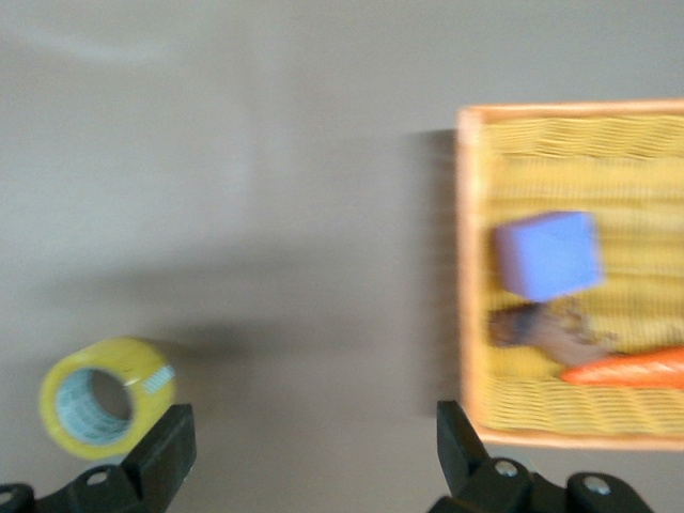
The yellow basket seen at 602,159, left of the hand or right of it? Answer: Right, no doubt.
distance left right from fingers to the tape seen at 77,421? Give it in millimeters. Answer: About 238 mm to the left.
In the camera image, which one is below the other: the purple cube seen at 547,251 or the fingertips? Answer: In the camera image, the fingertips are below the purple cube seen at 547,251.
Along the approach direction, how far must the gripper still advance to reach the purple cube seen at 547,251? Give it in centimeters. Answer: Something like 16.9 cm.
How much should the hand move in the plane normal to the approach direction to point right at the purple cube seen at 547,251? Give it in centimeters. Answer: You'd move 17.4 cm to the right and 4.5 cm up.
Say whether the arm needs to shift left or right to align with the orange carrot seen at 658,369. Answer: From what I can see, right.
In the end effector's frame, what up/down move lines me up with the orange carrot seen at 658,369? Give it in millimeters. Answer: Move the gripper 66 mm down.
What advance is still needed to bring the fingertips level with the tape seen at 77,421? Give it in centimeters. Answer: Looks like 21.0 cm.
